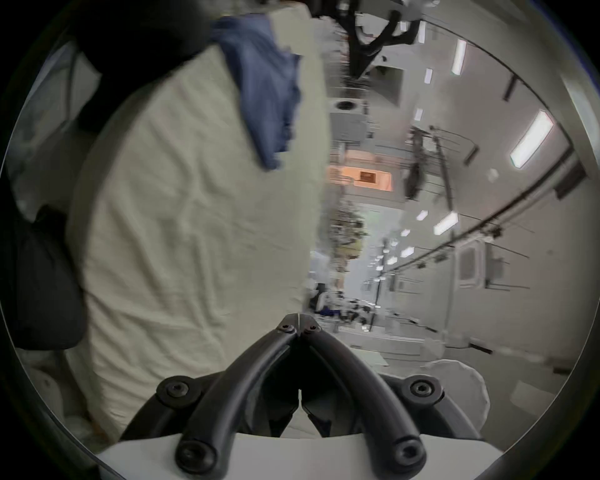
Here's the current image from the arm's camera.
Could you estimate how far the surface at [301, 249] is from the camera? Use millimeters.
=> It's roughly 747 millimetres from the lens.
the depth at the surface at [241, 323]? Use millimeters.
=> Looks like 397 millimetres.
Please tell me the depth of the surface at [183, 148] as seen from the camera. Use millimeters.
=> Somewhere near 174 millimetres.
